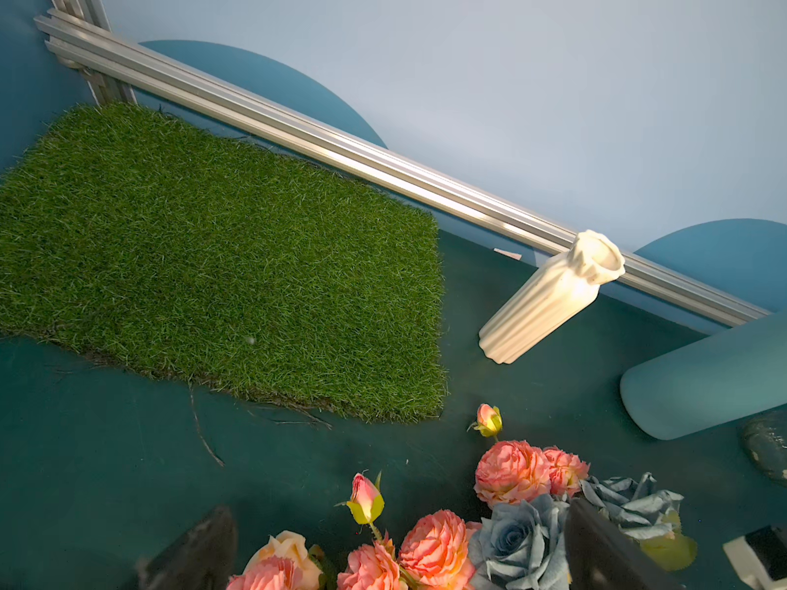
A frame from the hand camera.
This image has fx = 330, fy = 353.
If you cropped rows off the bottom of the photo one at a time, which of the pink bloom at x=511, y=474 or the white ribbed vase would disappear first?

the pink bloom

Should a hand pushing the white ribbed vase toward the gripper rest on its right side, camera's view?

yes

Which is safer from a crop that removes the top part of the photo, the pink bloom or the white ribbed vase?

the pink bloom

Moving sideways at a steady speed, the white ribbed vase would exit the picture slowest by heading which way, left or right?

left

